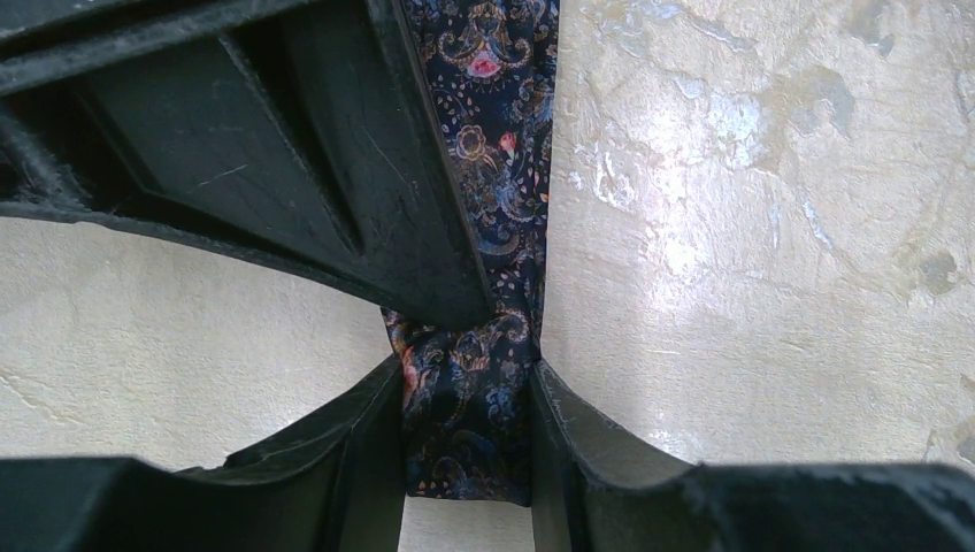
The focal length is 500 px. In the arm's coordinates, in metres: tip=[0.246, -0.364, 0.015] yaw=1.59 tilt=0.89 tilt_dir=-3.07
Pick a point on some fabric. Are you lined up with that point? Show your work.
Fabric: pixel (485, 40)
Spot straight below the gripper: (469, 359)
Offset right in the image ≈ 0.005 m
Offset up in the image ≈ 0.094 m
Image right, in the arm's axes = (cos(yaw), sin(yaw)) = (cos(1.59), sin(1.59)) = (-0.019, 1.000)
Image up, in the arm's axes = (-sin(yaw), cos(yaw)) = (-1.000, -0.019)
Move = offset right × image right + offset up × image up = 0.005 × (-0.019, 1.000) + 0.094 × (-1.000, -0.019) = (-0.094, 0.003) m
Target = tip + move = (0.246, -0.364) + (-0.094, 0.003) = (0.152, -0.361) m
Distance to move = √((-0.094)² + 0.003²) = 0.094 m
Lined up (within 0.02 m)? 0.094 ≥ 0.02, so no
